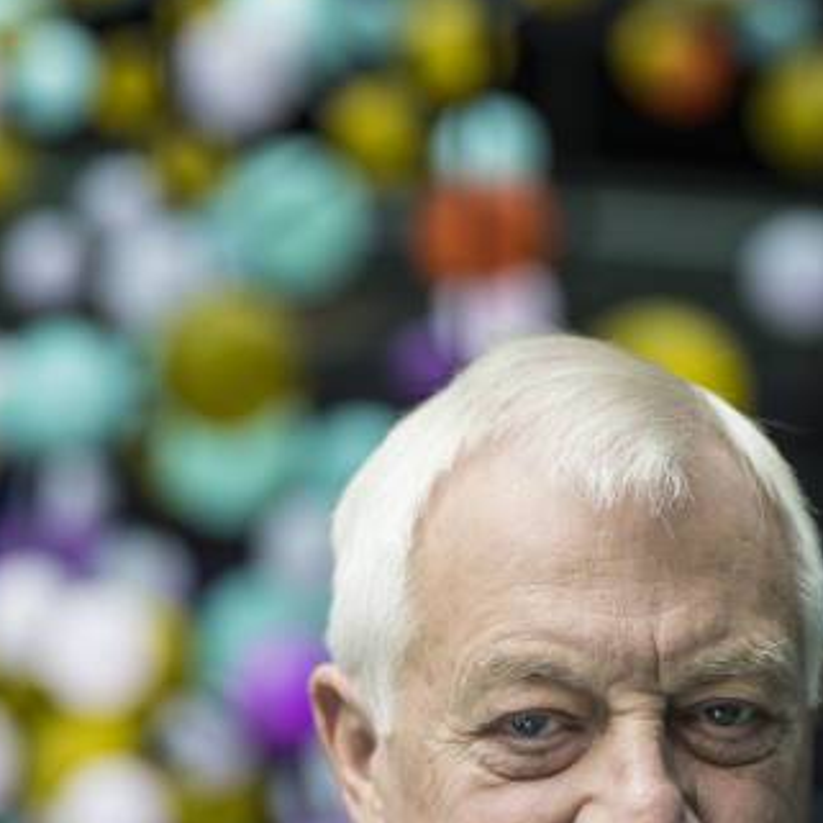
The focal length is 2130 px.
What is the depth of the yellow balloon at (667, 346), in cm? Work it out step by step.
Edges: (600, 322), (753, 401)
Real size ≈ 27.7 cm
Size in the image = √((753 - 600)² + (401 - 322)²) = 172 px
Distance = focal length · real size / size in the image = 2130 · 27.7 / 172 = 343.0 cm
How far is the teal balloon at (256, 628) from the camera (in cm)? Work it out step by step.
Edges: (232, 572), (231, 694)
Real size ≈ 20.0 cm
Size in the image = √((232 - 231)² + (694 - 572)²) = 122 px
Distance = focal length · real size / size in the image = 2130 · 20.0 / 122 = 349.2 cm
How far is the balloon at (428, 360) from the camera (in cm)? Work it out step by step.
Edges: (396, 390), (453, 349)
Real size ≈ 12.6 cm
Size in the image = √((453 - 396)² + (390 - 349)²) = 70 px
Distance = focal length · real size / size in the image = 2130 · 12.6 / 70 = 383.4 cm
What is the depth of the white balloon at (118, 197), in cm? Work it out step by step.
Edges: (73, 195), (162, 195)
Real size ≈ 15.7 cm
Size in the image = 162 - 73 = 89 px
Distance = focal length · real size / size in the image = 2130 · 15.7 / 89 = 375.7 cm
